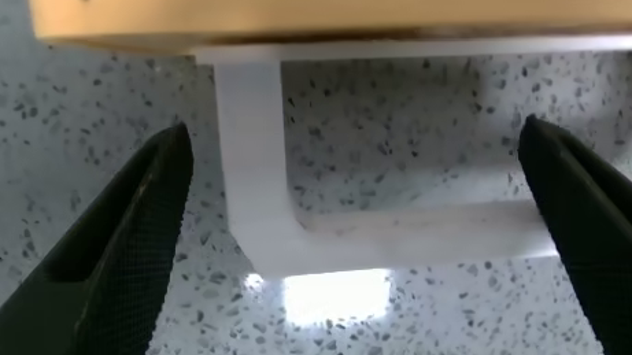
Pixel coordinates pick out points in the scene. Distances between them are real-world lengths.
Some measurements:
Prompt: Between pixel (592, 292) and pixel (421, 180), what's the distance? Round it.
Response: Approximately 7cm

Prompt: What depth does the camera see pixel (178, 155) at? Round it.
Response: Approximately 11cm

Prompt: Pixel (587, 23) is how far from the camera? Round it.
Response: Approximately 7cm

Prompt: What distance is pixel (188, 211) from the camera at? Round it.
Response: Approximately 15cm

